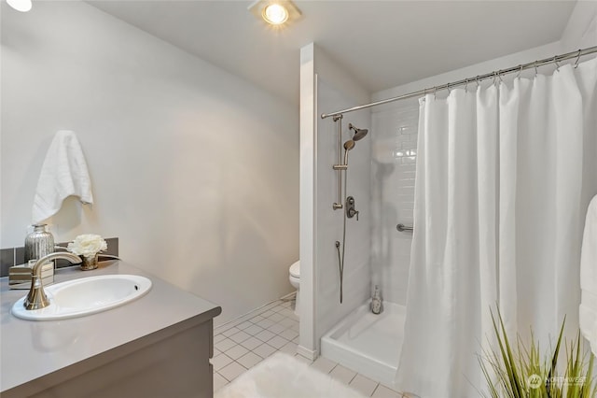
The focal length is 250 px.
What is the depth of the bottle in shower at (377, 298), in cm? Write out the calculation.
Edges: (376, 284), (376, 314)
True span ≈ 29.5 cm
Apparent span = 314 − 284 = 30 px
Depth = focal length × true span ÷ apparent span = 250 × 29.5 ÷ 30 = 245.8 cm
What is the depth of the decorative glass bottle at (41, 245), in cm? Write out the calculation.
Edges: (38, 223), (38, 259)
True span ≈ 17.3 cm
Apparent span = 259 − 223 = 36 px
Depth = focal length × true span ÷ apparent span = 250 × 17.3 ÷ 36 = 120.1 cm
